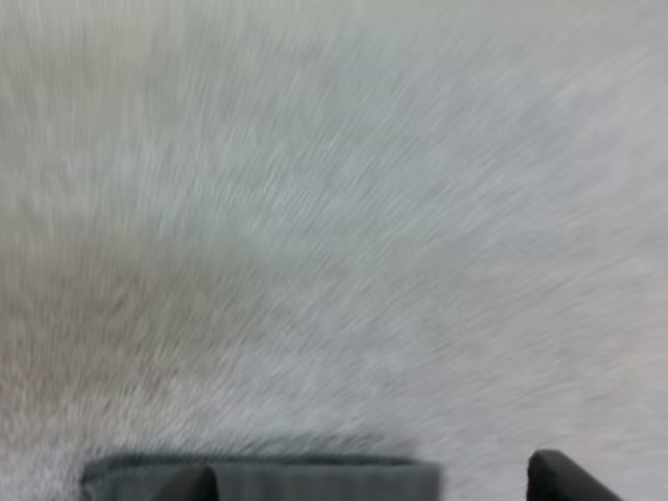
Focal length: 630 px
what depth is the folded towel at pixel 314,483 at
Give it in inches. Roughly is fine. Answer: 9 inches
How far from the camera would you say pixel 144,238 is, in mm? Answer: 233 millimetres
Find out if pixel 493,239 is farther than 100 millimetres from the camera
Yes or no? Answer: yes
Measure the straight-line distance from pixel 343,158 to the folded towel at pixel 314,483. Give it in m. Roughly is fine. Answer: 0.12 metres
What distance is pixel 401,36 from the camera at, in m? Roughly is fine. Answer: 0.26 metres
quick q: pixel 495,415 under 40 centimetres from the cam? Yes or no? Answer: yes
